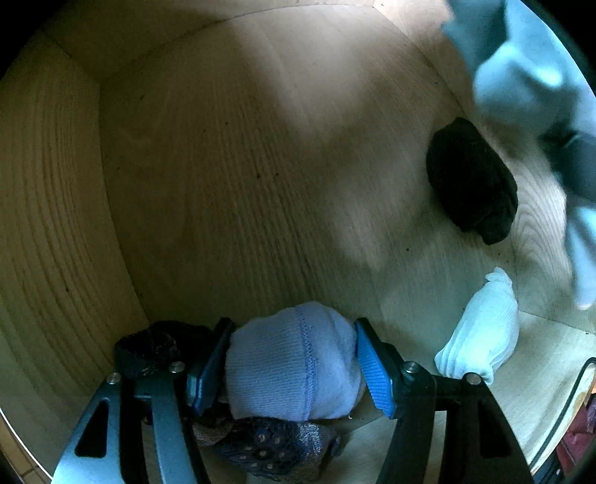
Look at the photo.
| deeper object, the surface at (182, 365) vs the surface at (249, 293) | the surface at (249, 293) |
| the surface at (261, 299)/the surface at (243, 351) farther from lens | the surface at (261, 299) |
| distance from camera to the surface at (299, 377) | 83 millimeters |
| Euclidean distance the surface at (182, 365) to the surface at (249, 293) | 63 millimeters |
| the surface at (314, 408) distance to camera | 86 millimeters |
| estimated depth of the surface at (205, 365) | 70 millimeters |
